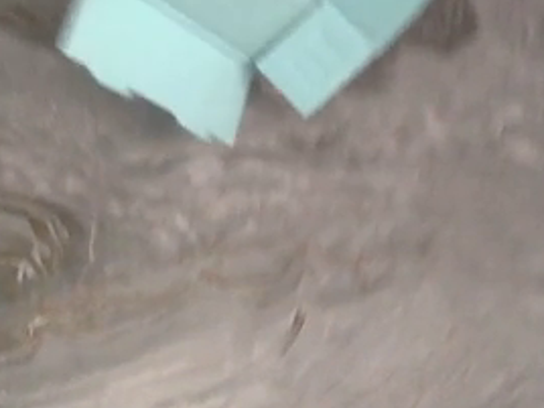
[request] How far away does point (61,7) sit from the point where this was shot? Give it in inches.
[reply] 16.3 inches
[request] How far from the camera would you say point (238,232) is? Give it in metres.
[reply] 0.384 metres
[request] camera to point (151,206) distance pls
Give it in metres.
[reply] 0.370 metres
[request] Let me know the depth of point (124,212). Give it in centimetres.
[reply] 36.2 centimetres
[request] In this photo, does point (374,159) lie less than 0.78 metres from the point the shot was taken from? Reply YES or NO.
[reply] YES
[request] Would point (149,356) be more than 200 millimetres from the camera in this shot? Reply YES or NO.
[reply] YES
